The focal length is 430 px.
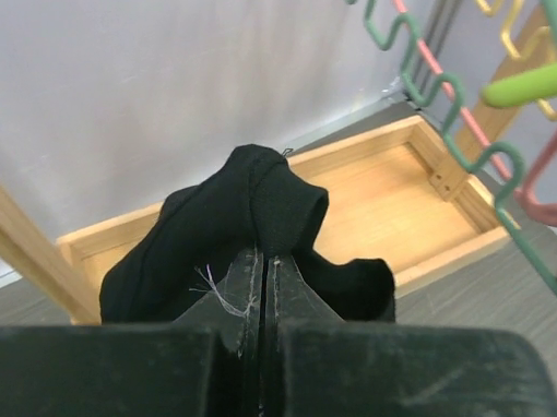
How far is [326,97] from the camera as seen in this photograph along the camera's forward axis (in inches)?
27.76

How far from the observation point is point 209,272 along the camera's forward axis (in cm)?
15.4

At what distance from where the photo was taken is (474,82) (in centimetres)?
71.9

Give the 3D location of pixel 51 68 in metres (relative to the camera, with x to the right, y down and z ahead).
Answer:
(-0.223, -0.138, 0.412)

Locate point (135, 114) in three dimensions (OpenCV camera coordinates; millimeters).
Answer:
(-173, -114, 512)

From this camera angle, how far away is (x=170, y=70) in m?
0.494

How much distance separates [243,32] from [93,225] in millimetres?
309

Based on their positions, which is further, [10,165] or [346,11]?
[346,11]

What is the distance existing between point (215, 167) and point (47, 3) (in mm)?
342

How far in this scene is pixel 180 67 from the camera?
49.8 centimetres

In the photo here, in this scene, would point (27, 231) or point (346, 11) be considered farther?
point (346, 11)

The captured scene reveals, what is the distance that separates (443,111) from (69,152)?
64.1cm

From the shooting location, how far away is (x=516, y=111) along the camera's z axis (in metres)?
0.484

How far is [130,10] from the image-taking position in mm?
416

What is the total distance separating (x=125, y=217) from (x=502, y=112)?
48.2cm

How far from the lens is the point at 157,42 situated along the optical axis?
457 millimetres

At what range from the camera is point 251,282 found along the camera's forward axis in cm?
10.6

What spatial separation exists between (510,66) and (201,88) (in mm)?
358

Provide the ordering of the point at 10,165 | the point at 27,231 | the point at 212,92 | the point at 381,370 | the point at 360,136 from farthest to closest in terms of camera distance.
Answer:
1. the point at 360,136
2. the point at 212,92
3. the point at 10,165
4. the point at 27,231
5. the point at 381,370

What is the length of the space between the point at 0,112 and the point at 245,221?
396mm

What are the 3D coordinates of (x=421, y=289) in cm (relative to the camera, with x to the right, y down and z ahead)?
(19.0, 10.9, 57.7)

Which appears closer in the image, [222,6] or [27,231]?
[27,231]

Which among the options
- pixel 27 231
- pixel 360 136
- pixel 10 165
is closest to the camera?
pixel 27 231
